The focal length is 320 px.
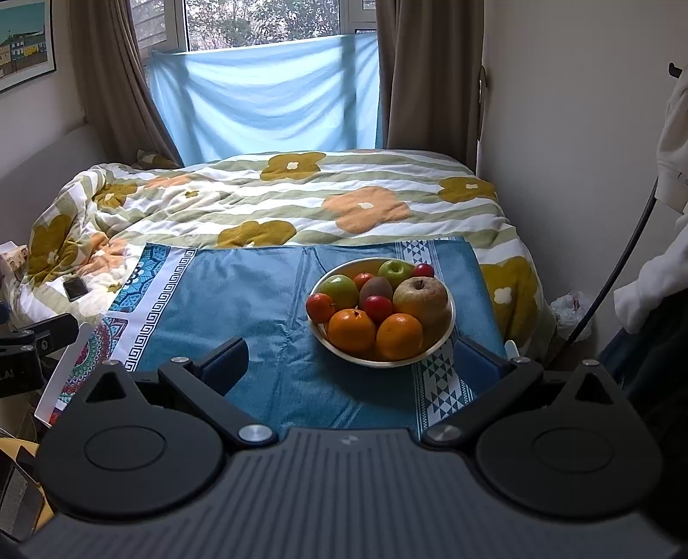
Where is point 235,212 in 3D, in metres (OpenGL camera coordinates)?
(-0.401, 0.185, -1.087)

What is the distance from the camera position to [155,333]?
0.427m

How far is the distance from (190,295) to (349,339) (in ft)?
0.980

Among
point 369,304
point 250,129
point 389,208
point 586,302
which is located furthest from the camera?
point 250,129

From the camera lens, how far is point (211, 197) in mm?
1158

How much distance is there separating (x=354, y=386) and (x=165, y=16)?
197.8cm

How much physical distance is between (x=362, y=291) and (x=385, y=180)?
847mm

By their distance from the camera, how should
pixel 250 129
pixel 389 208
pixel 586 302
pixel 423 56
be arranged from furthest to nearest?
pixel 250 129, pixel 423 56, pixel 389 208, pixel 586 302

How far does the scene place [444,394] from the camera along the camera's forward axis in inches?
13.77

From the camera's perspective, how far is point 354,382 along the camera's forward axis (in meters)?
0.368

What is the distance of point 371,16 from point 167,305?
1.603 metres

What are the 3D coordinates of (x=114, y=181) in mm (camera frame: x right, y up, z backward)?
(-1168, 412, -1256)

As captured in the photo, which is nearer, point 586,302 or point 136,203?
point 586,302

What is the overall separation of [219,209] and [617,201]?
127.9 centimetres

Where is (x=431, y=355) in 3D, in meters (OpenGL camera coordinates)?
(0.107, -0.119, -0.394)

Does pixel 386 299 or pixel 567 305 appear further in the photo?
pixel 567 305

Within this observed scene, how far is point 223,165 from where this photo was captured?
1.379 meters

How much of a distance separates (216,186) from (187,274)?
0.815 m

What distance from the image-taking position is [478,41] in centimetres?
114.9

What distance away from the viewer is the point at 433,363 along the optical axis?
1.266 ft

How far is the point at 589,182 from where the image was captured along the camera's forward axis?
70.8 centimetres

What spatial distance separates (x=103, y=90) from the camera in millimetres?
1215

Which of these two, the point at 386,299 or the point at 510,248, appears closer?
the point at 386,299
